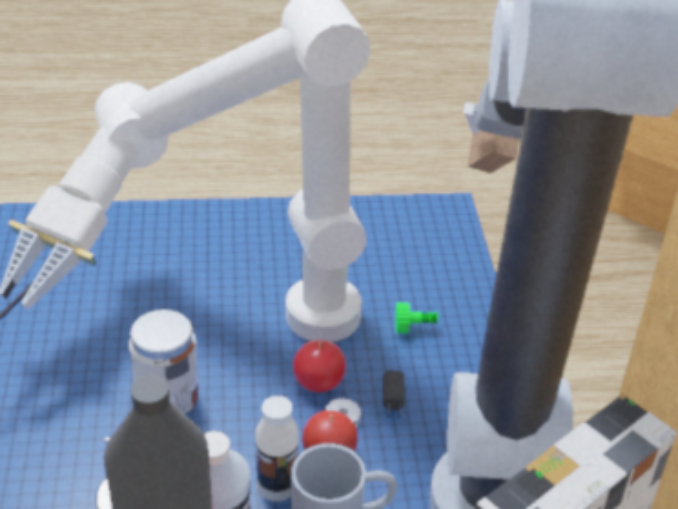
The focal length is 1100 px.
how far away is the bottle @ column 276, row 449 from the camera in this shot -> 1.13 m
In this image, which is closer: point column 582, row 124 or point column 358, row 298? -> Point column 582, row 124
Distance of point column 106, row 168 from the lens? -> 1.27 m
